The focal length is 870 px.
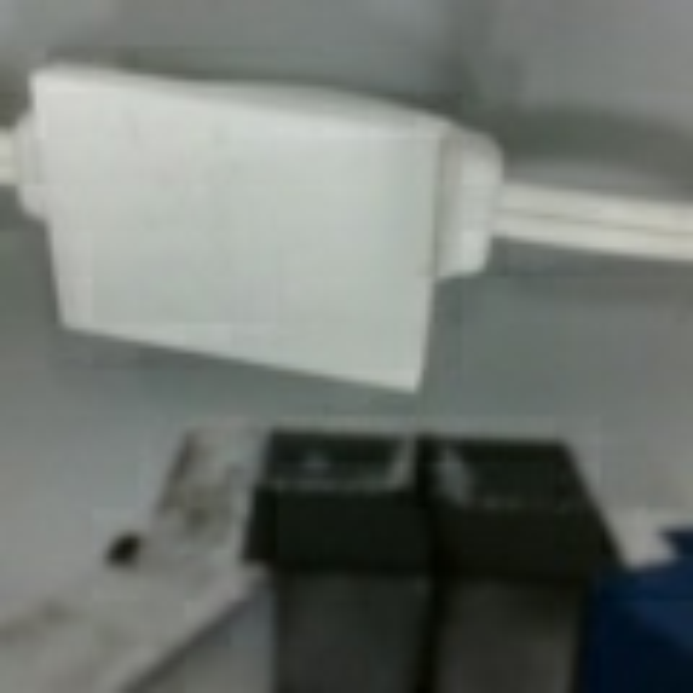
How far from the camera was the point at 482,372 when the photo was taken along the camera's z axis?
5.22 inches

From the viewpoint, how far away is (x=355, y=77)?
0.361ft

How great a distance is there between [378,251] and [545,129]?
3.4 cm

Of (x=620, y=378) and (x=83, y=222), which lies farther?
(x=620, y=378)

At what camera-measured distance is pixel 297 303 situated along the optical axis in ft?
0.322

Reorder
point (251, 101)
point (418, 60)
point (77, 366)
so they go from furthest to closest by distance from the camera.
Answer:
point (77, 366)
point (418, 60)
point (251, 101)

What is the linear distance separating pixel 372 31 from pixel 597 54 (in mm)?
28

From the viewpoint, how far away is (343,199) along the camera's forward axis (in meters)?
0.092

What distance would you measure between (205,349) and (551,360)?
0.055 metres

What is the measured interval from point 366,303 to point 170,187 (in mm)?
24

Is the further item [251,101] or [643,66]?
[643,66]

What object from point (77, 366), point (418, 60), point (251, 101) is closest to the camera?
point (251, 101)

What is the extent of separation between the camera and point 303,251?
0.312 feet

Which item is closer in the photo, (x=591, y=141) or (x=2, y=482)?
(x=591, y=141)

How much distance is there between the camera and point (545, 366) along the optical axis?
132 millimetres

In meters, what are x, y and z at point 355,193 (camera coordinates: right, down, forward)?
(-0.002, -0.019, 0.091)

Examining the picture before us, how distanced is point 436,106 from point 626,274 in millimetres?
37

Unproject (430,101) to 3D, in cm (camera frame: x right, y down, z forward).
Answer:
(0.7, -3.5, 11.1)

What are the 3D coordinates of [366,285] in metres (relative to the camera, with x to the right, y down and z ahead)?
(-0.001, -0.010, 0.096)

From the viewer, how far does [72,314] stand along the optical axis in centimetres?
10.4

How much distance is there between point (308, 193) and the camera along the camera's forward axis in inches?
3.61

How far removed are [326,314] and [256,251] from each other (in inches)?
0.41

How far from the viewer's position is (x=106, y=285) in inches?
3.95
